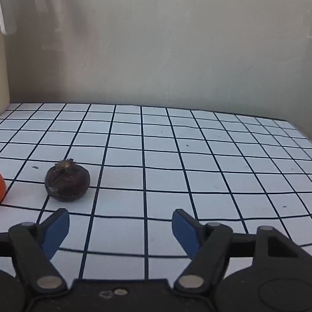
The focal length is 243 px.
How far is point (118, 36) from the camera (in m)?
0.421
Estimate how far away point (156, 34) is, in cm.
41.5
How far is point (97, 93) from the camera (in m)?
0.482
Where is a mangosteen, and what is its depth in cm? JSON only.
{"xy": [67, 182], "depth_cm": 22.1}
